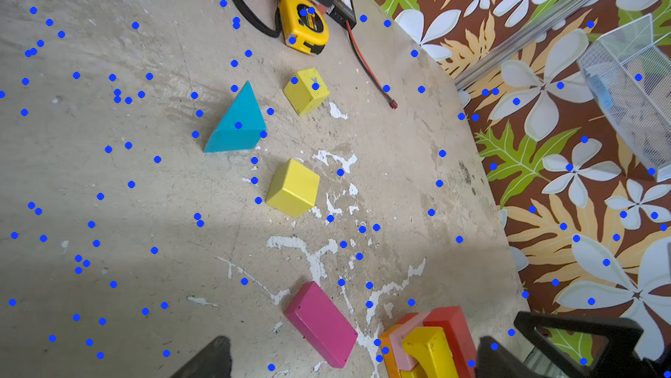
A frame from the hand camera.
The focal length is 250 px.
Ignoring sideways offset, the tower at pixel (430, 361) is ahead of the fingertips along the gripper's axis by 69 mm.
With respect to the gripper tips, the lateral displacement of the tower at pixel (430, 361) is 65 mm to the right.
